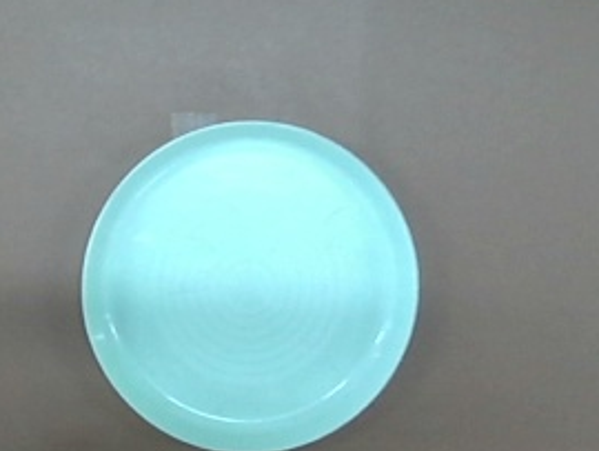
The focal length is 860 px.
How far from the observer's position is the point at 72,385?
47.6 cm

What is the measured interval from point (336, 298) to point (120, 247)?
12.5 cm

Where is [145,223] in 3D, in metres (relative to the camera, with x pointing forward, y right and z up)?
(0.475, -0.086, 0.001)

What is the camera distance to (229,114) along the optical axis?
47.9 centimetres

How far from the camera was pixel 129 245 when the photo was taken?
1.556 ft

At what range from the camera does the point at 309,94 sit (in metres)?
0.48

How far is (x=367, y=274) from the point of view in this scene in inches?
19.43

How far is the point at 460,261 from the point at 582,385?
0.344ft

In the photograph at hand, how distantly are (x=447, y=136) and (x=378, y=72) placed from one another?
52 millimetres

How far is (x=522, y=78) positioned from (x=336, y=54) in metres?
0.10

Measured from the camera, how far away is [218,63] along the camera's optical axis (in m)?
0.48

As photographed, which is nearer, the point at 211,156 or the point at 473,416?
the point at 211,156

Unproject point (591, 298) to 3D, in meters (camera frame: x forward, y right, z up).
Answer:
(0.512, 0.165, -0.043)

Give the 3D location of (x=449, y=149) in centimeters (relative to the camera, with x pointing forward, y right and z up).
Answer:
(49.6, 8.1, 4.0)

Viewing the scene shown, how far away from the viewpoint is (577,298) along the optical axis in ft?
1.68

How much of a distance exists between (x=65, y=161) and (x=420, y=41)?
0.666 ft

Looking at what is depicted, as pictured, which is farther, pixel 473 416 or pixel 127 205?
pixel 473 416

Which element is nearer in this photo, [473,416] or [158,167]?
[158,167]

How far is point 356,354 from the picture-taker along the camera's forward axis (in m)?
0.50

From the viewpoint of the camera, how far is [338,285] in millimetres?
492

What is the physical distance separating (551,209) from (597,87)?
70mm
